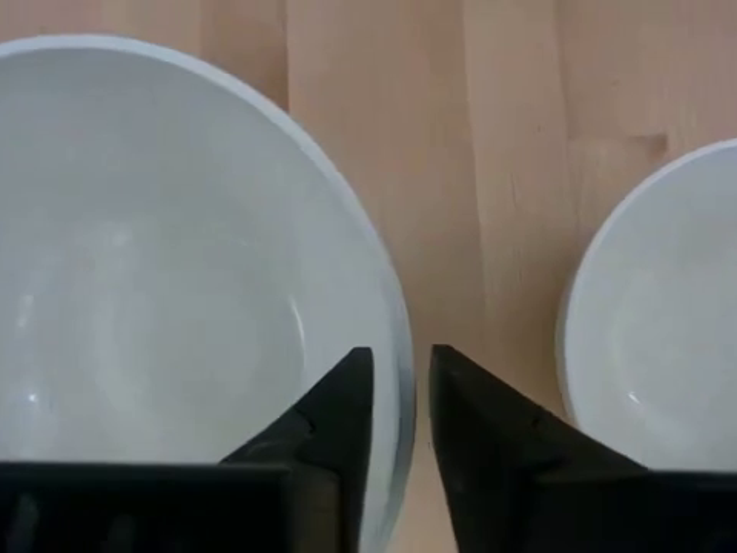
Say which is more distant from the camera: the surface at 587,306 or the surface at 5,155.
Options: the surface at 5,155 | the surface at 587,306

the surface at 587,306

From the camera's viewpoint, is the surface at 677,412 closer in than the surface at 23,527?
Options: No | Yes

No

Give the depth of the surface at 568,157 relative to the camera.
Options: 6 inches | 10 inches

10 inches

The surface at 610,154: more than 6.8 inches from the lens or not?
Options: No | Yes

Yes

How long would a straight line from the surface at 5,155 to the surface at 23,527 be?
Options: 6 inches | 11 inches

6 inches

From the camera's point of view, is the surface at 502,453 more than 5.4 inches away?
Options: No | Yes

No

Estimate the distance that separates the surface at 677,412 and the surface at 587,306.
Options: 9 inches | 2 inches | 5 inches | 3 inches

3 inches

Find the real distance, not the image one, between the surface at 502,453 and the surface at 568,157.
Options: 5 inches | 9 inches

9 inches

